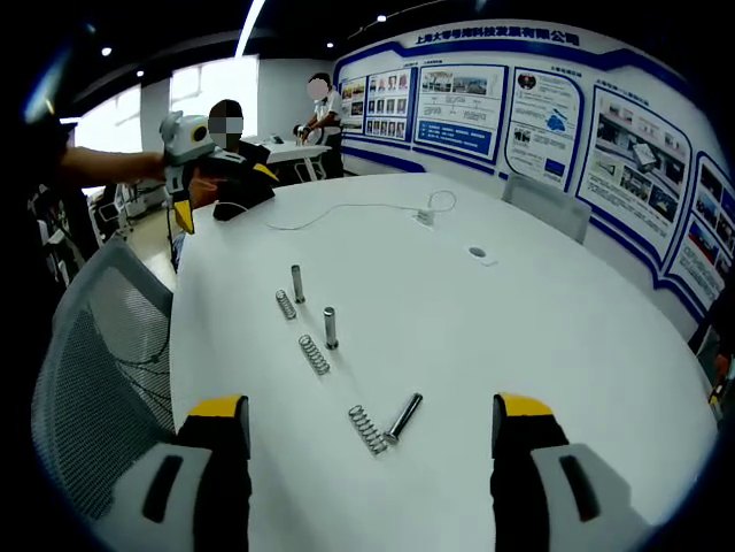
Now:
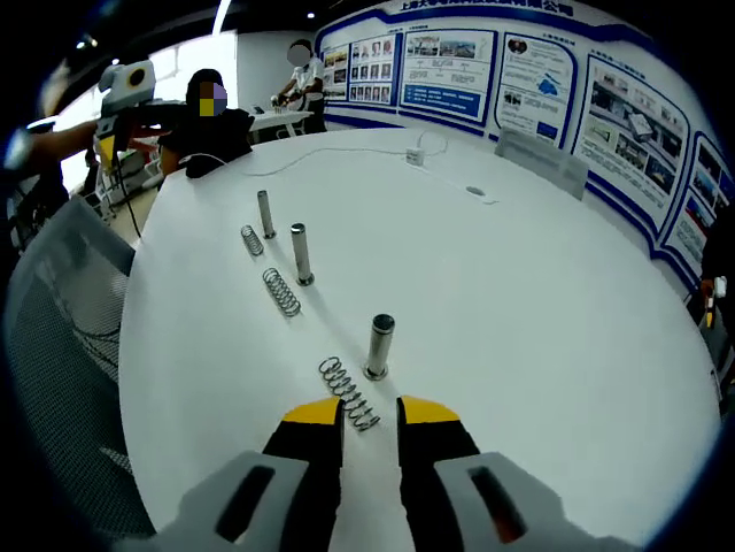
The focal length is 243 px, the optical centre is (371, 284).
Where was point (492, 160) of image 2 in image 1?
[498, 212]
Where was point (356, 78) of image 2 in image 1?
[373, 112]
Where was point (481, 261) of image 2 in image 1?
[473, 328]
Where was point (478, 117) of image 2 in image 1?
[489, 155]
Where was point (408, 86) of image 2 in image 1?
[422, 122]
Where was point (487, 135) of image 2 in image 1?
[497, 173]
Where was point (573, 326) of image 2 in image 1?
[547, 382]
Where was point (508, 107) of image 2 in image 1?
[517, 144]
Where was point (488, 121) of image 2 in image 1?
[498, 159]
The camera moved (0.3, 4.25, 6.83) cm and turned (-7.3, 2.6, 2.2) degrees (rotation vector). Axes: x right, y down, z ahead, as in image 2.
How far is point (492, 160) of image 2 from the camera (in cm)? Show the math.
In image 1: (498, 212)
Lens distortion: too large to triangulate
Depth: about 72.0 cm
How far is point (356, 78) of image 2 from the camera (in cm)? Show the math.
In image 1: (373, 112)
Lens distortion: too large to triangulate
Depth: about 265.4 cm
